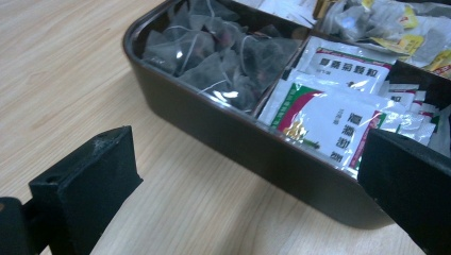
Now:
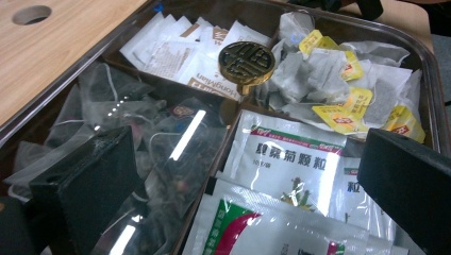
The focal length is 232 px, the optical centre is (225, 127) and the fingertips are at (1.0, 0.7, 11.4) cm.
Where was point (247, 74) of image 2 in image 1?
out of view
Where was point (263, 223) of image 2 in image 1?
[325, 97]
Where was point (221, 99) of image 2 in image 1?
[294, 27]
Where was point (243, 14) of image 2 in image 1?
out of view
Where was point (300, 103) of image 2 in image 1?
[358, 40]
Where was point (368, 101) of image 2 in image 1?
[418, 44]
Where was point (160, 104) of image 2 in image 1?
[243, 29]
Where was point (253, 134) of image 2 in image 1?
[318, 52]
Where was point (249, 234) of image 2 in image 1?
[314, 102]
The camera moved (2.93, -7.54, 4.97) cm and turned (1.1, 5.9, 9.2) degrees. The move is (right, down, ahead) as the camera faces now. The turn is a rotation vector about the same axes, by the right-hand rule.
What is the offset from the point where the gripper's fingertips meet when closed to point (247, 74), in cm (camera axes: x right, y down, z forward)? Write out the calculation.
In image 1: out of view, so can't triangulate
Depth ≈ 12.5 cm
Right of the camera = (x − centre x) × depth / focal length = (247 − 225) × 12.5 / 232 = 1.2 cm
Down from the camera = (y − centre y) × depth / focal length = (74 − 127) × 12.5 / 232 = -2.9 cm
Offset = (right, down, depth) − fingertips = (1.2, -2.9, 12.5) − (1.0, 0.7, 11.4) = (0.2, -3.6, 1.1) cm
Between the fingers? no
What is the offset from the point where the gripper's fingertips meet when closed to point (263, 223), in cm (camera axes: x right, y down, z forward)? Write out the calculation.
In image 1: (325, 97)
Lens distortion: small
With the camera's turn undone = (325, 97) rotated by (-1.1, -5.9, -9.2) degrees = (292, 89)
Shift in y = 89 − 223 = -134 px
Pixels from centre = 89 − 127 = -38 px
Depth = (focal length × move down − pixels from centre × move ahead) / shift = (232 × (-7.54) − (-38) × 4.97) / (-134) = (-1749.28 − (-188.86)) / (-134) = -1560.42 / (-134) = 11.6 cm
Right of the camera = (x − centre x) × depth / focal length = (263 − 225) × 11.6 / 232 = 1.9 cm
Down from the camera = (y − centre y) × depth / focal length = (223 − 127) × 11.6 / 232 = 4.8 cm
Offset = (right, down, depth) − fingertips = (1.9, 4.8, 11.6) − (1.0, 0.7, 11.4) = (0.9, 4.1, 0.2) cm
Between the fingers? no
